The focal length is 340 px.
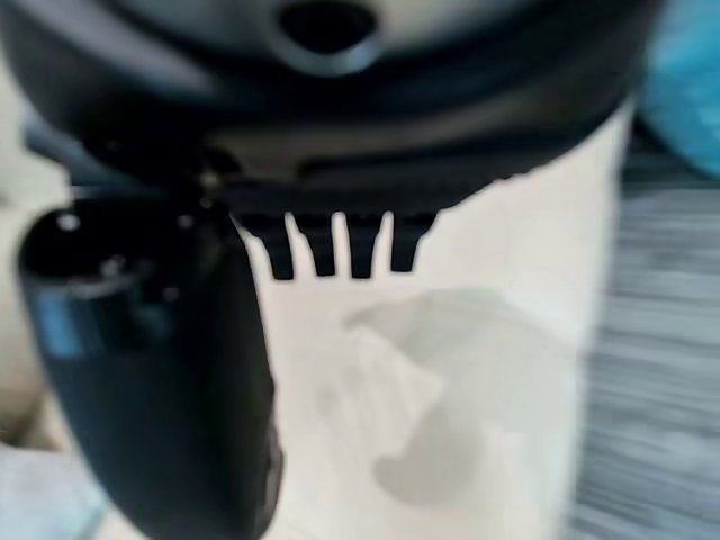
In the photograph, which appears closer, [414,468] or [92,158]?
[92,158]

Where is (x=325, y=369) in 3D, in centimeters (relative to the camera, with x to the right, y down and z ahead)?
(-2.7, 7.3, 28.2)

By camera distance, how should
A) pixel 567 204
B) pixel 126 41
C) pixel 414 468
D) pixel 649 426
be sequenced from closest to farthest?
pixel 126 41 → pixel 414 468 → pixel 567 204 → pixel 649 426

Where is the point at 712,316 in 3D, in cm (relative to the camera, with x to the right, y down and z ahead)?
(52.7, 5.1, 49.8)

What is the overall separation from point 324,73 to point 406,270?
10.1 centimetres

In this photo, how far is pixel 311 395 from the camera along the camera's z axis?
27.7cm

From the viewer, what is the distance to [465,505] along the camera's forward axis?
0.222 meters

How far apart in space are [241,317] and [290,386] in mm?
233

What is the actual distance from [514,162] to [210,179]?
0.181 ft

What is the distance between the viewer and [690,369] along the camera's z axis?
0.485 metres

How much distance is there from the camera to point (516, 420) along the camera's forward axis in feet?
0.820

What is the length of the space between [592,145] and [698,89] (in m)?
0.184

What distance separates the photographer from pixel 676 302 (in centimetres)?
52.5

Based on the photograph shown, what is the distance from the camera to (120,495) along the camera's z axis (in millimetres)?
69

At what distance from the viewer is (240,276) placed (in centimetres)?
7.3

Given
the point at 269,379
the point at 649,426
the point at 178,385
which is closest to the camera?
the point at 178,385

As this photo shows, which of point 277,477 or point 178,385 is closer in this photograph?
point 178,385

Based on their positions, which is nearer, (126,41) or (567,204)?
(126,41)

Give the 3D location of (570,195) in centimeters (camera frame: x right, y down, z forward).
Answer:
(20.0, -8.2, 32.0)

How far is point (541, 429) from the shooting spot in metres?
0.261

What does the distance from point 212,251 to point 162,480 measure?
0.048 meters

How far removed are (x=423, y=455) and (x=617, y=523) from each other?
430mm

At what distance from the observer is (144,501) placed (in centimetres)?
7.0
